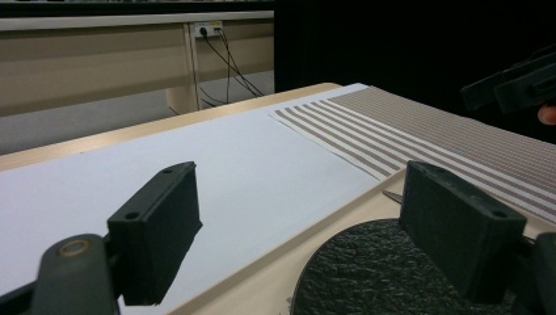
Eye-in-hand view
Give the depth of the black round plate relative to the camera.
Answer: Its depth is about 0.224 metres.
